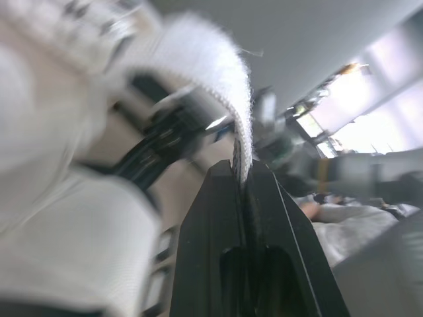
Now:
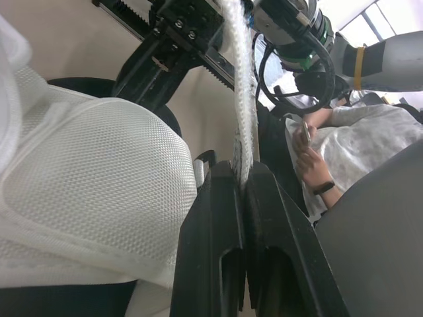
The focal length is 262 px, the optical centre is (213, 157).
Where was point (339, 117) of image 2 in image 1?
[328, 214]
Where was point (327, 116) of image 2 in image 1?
[316, 211]
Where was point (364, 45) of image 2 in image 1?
[325, 157]
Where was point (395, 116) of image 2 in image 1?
[380, 219]
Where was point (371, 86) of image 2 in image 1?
[333, 190]
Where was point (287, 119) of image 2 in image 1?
hidden
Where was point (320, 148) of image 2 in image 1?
hidden
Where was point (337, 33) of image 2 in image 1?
[304, 145]
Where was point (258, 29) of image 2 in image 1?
hidden
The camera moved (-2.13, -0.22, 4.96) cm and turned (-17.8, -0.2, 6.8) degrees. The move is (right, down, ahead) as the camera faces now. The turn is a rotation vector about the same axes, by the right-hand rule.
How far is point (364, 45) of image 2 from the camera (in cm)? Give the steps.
In image 1: (325, 157)
Lens distortion: small
With the camera's turn undone = (325, 157) rotated by (17.8, 0.2, -6.8) degrees = (327, 58)
Disparity in x = 327 − 364 = -37 px
Pixels from centre = 327 − 213 = 114 px
Depth = (focal length × move right − pixels from centre × move ahead) / disparity = (262 × (-2.13) − 114 × 4.96) / (-37) = (-558.06 − 565.44) / (-37) = -1123.5 / (-37) = 30.4 cm
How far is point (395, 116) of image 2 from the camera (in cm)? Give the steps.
In image 1: (380, 219)
Lens distortion: small
With the camera's turn undone = (380, 219) rotated by (17.8, 0.2, -6.8) degrees = (380, 117)
Disparity in x = 380 − 395 = -15 px
Pixels from centre = 380 − 213 = 167 px
Depth = (focal length × move right − pixels from centre × move ahead) / disparity = (262 × (-2.13) − 167 × 4.96) / (-15) = (-558.06 − 828.32) / (-15) = -1386.38 / (-15) = 92.4 cm
